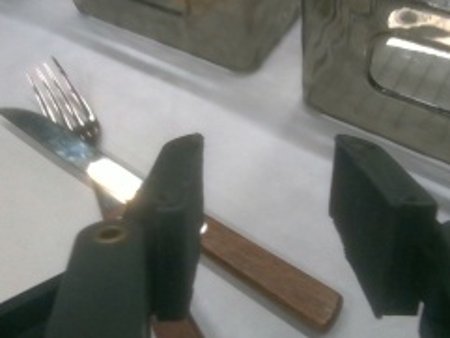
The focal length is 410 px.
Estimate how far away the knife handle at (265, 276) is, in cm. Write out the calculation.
Actual size ≈ 1.4 cm
Edges: (258, 289), (277, 257)
Size in the image = √((277 − 258)² + (289 − 257)²) = 37 px
Distance = focal length × actual size / size in the image = 410 × 1.4 / 37 = 15.5 cm
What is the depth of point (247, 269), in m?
0.155
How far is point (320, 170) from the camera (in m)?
0.190
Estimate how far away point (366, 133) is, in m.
0.198
